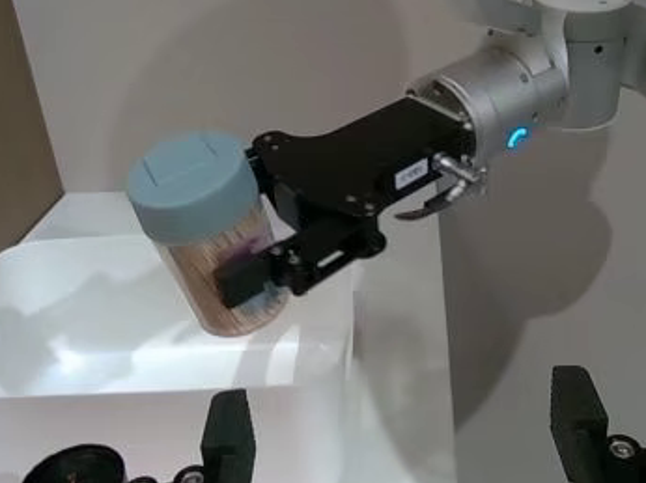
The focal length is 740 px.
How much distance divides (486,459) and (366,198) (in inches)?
36.53

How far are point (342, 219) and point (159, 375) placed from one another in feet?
1.264

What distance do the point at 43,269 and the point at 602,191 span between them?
658 millimetres

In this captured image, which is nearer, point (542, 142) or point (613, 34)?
point (613, 34)

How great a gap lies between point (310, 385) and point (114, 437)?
0.131 metres

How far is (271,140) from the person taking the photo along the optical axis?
1.183 feet

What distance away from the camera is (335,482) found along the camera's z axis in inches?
20.70

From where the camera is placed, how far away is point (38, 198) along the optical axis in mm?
928

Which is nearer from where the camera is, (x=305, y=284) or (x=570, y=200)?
(x=305, y=284)

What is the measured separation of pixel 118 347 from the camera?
671 mm

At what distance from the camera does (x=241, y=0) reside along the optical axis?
32.94 inches

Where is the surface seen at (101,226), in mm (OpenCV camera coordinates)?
(-263, -20, 901)

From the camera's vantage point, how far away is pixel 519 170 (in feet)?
2.992

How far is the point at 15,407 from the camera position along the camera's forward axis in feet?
1.543

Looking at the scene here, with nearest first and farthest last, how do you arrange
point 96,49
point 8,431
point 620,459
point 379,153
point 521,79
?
point 620,459 → point 379,153 → point 521,79 → point 8,431 → point 96,49

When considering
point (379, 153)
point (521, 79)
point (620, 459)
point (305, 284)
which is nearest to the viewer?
point (620, 459)

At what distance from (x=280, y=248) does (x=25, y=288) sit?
0.403m

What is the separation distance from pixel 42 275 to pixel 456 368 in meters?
0.624

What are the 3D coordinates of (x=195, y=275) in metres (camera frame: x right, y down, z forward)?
(-0.054, 0.014, 0.323)

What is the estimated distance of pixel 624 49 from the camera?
0.392 meters

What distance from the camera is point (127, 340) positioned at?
67.0cm

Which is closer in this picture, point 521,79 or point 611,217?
point 521,79

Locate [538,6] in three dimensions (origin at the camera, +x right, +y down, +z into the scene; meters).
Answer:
(0.117, -0.127, 0.381)
